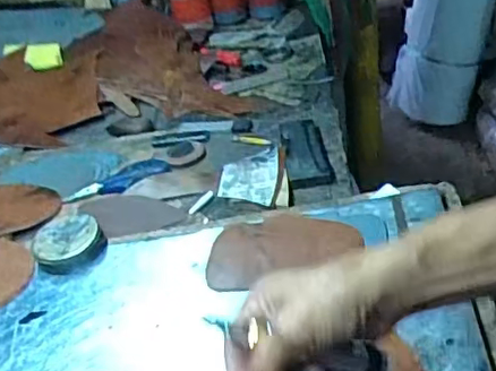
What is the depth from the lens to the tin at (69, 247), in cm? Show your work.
Opposite edges: (31, 244), (107, 244)
Real size parallel to the image plane ≈ 8.6 cm
Size in pixels = 107 - 31 = 76 px
Focal length ≈ 640 px
Distance from the camera = focal length · real size / size in pixels = 640 · 8.6 / 76 = 72.4 cm
